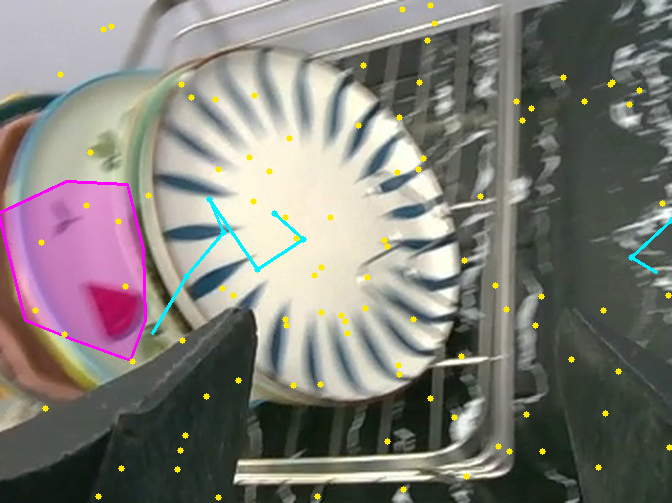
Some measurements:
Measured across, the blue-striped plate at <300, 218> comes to 0.198 m.
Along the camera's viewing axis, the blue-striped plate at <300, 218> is 0.381 m out.
